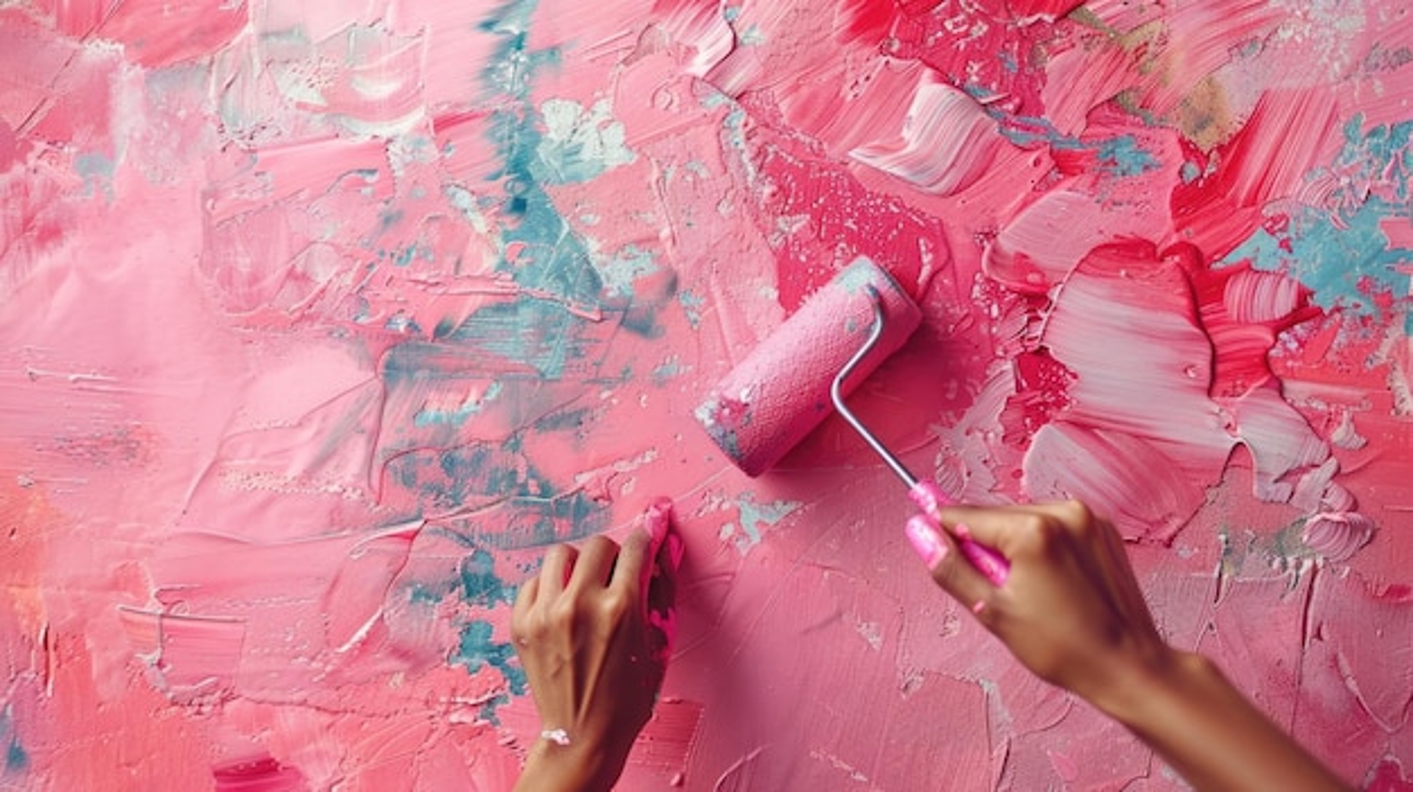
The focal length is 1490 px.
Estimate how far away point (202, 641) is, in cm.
83.3
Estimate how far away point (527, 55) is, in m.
0.82
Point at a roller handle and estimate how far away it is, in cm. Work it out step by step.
Location: (964, 542)
Endpoints: (913, 486), (1005, 581)
Size in the image = √((1005 − 913)² + (581 − 486)²) = 132 px
Actual size ≈ 5.8 cm
Distance = focal length × actual size ÷ size in the image = 1490 × 5.8 ÷ 132 = 65.5 cm
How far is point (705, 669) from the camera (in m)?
0.81
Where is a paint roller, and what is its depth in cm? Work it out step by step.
Location: (825, 384)
Endpoints: (779, 328), (996, 583)
Size in the image = √((996 − 779)² + (583 − 328)²) = 335 px
Actual size ≈ 17.2 cm
Distance = focal length × actual size ÷ size in the image = 1490 × 17.2 ÷ 335 = 76.5 cm
